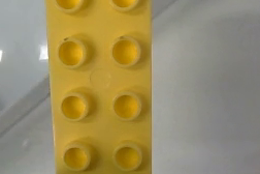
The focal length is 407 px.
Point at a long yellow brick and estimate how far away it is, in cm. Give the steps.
Position in the image: (97, 47)
Opposite edges: (49, 66), (151, 64)
Span in the image = √((151 − 49)² + (66 − 64)²) = 102 px
Physical span ≈ 3.0 cm
Depth = focal length × physical span / span in the image = 407 × 3.0 / 102 = 12.0 cm
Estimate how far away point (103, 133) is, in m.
0.125
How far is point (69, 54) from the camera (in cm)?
12.0
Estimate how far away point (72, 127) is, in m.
0.125
